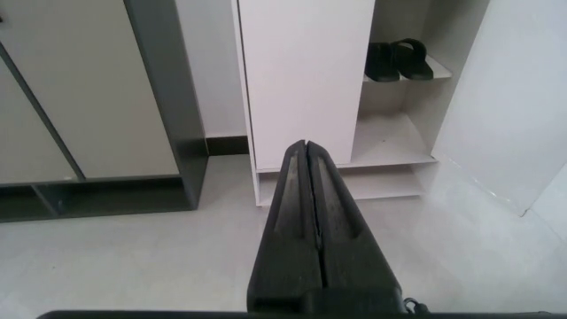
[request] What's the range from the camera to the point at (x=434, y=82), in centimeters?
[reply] 72.4 cm
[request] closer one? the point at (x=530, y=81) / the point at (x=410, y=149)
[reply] The point at (x=530, y=81)
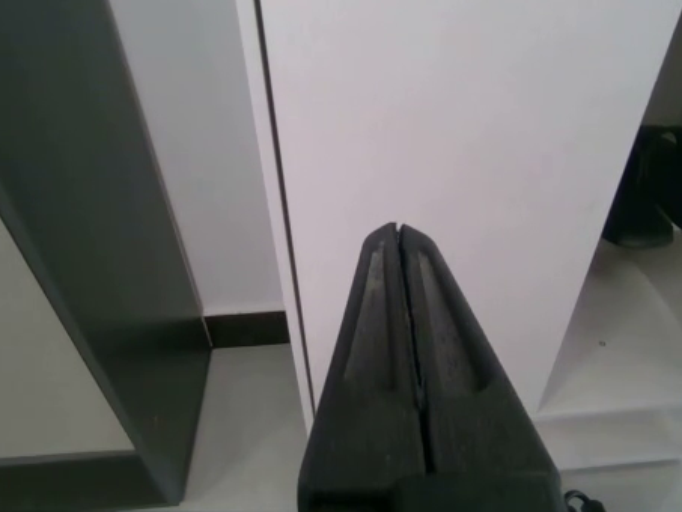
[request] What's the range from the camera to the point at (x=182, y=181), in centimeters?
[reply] 62.0 cm
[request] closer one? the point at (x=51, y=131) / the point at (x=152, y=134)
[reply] The point at (x=51, y=131)
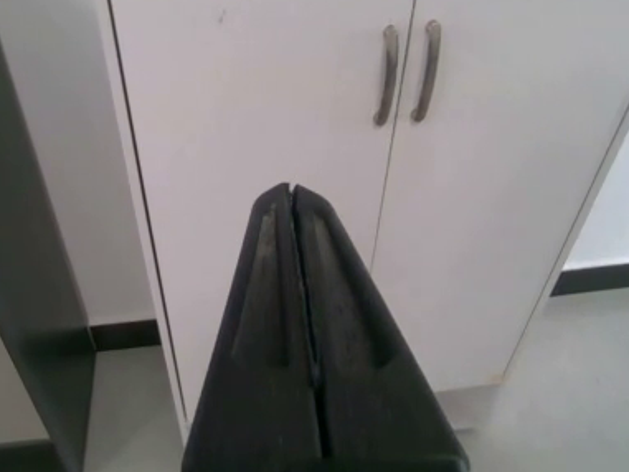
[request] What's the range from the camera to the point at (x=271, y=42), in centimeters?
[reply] 42.9 cm
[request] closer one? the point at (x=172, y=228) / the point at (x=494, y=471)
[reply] The point at (x=172, y=228)
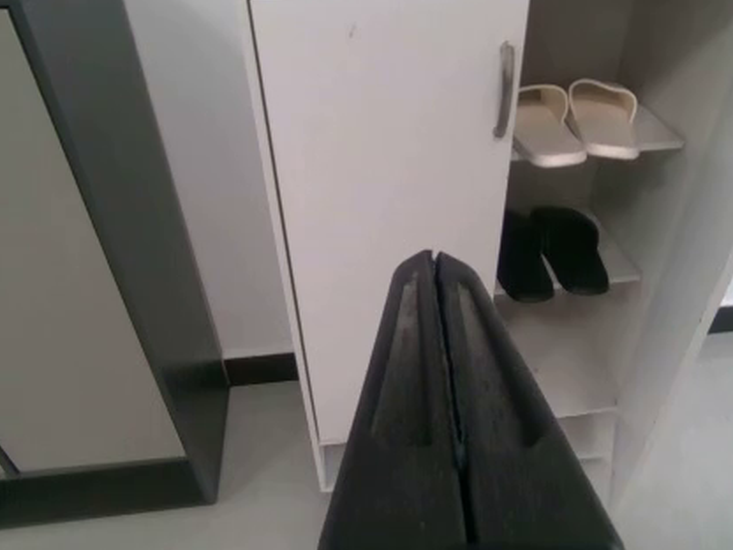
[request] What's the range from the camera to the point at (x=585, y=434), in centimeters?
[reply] 90.0 cm
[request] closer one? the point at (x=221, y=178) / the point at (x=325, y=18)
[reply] The point at (x=325, y=18)
